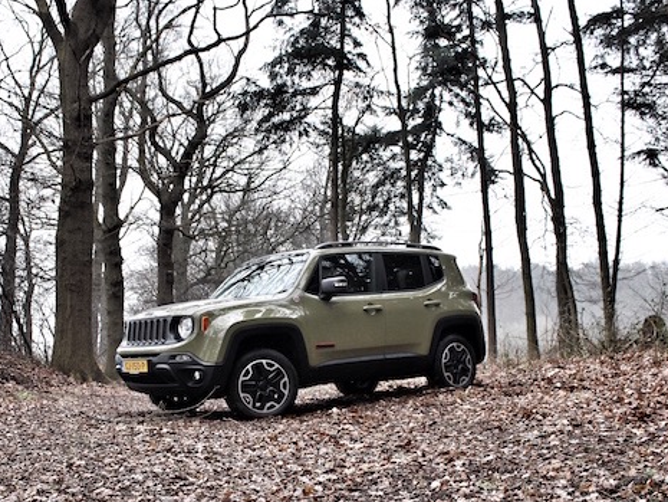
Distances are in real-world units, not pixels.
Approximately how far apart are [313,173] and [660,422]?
28942 mm

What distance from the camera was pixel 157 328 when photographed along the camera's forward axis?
28.9 feet

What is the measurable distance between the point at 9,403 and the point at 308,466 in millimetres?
6084

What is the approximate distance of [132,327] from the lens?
30.5ft

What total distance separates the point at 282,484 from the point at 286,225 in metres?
27.2

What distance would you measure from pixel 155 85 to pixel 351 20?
6.34 m

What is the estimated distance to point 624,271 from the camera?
23458mm

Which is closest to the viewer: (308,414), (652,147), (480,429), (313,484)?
(313,484)

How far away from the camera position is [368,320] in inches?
380

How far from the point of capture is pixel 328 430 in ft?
25.1

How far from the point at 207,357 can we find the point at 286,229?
957 inches

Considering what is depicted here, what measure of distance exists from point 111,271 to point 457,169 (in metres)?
10.7

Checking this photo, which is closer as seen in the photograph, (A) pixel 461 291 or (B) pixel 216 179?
(A) pixel 461 291

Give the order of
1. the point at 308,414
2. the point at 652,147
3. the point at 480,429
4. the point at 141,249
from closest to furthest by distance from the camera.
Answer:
1. the point at 480,429
2. the point at 308,414
3. the point at 652,147
4. the point at 141,249

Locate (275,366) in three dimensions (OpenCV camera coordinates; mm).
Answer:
(-645, 1256, 8760)

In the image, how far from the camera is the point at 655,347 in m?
11.6

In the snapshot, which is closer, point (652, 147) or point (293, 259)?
point (293, 259)

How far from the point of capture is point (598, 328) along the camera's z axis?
13522 millimetres

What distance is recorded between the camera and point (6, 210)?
958 inches

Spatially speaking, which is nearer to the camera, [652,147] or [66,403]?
[66,403]

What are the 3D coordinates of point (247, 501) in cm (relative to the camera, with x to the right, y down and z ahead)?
(-54, 157, 503)

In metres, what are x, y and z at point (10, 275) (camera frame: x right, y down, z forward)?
(-8.96, 0.68, 21.70)

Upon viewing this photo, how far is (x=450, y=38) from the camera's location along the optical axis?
23.3 meters
